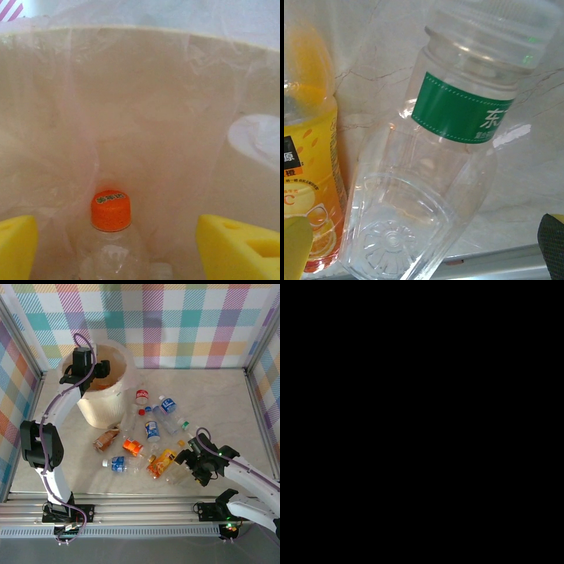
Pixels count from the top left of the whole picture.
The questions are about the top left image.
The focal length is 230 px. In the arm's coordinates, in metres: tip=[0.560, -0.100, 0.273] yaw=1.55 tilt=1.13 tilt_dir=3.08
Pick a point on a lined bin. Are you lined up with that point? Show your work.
Lined bin: at (164, 117)
Going straight down, the gripper lands at: (103, 270)
Offset right in the picture ~ 0.024 m
Offset up in the picture ~ 0.051 m
Picture right, in the arm's axes = (cos(yaw), sin(yaw)) = (cos(1.55), sin(1.55)) = (0.021, 1.000)
Picture up, in the arm's axes = (-sin(yaw), cos(yaw)) = (-1.000, 0.021)
Move = offset right * picture right + offset up * picture up = 0.024 * (0.021, 1.000) + 0.051 * (-1.000, 0.021) = (-0.050, 0.025) m
New position = tip + move = (0.560, -0.100) + (-0.050, 0.025) = (0.510, -0.075) m
Distance to move = sqrt((-0.050)**2 + 0.025**2) = 0.056 m
Lined up (within 0.02 m)? 0.056 >= 0.02, so no
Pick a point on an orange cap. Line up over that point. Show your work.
Orange cap: at (111, 211)
Going straight down, the gripper lands at: (103, 270)
Offset right in the picture ~ 0.003 m
Offset up in the picture ~ 0.033 m
Picture right, in the arm's axes = (cos(yaw), sin(yaw)) = (cos(1.55), sin(1.55)) = (0.021, 1.000)
Picture up, in the arm's axes = (-sin(yaw), cos(yaw)) = (-1.000, 0.021)
Move = offset right * picture right + offset up * picture up = 0.003 * (0.021, 1.000) + 0.033 * (-1.000, 0.021) = (-0.033, 0.004) m
New position = tip + move = (0.560, -0.100) + (-0.033, 0.004) = (0.527, -0.096) m
Distance to move = sqrt((-0.033)**2 + 0.004**2) = 0.033 m
Already lined up (within 0.02 m)? 0.033 >= 0.02, so no
